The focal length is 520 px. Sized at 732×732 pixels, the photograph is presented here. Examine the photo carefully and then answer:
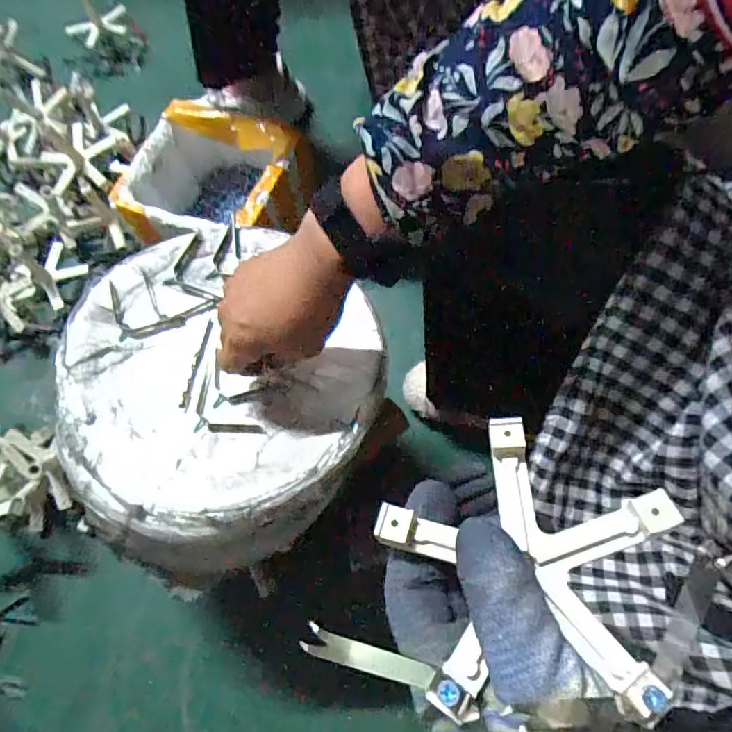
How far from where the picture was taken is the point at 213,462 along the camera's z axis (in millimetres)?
395

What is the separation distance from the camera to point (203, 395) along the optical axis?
1.358ft

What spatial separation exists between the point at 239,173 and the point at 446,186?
0.56m

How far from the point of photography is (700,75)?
0.783 ft

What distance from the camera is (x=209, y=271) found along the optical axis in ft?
1.52

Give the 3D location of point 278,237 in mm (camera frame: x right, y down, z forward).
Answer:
(-81, -118, 479)

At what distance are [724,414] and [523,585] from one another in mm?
209

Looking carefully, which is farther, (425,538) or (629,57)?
(629,57)

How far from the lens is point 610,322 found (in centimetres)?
36.1

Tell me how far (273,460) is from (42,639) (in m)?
0.43

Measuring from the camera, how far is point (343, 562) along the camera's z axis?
576 mm

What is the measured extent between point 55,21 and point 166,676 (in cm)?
104.1

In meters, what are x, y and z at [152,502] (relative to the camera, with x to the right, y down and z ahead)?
(-0.158, 0.101, 0.385)

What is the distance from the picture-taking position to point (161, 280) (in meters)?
0.46

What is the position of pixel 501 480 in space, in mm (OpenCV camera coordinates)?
(56, 48, 217)

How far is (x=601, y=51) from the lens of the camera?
24.6cm

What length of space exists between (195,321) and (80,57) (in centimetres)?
81.1

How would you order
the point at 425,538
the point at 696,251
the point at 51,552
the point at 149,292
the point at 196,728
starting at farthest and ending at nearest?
the point at 51,552 > the point at 196,728 > the point at 149,292 > the point at 696,251 > the point at 425,538

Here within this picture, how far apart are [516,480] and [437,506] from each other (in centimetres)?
3.4

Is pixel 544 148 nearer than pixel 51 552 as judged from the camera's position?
Yes

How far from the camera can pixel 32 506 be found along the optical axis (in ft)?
2.05

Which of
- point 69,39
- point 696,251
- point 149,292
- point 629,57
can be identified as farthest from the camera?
point 69,39

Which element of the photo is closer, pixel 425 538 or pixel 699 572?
pixel 425 538
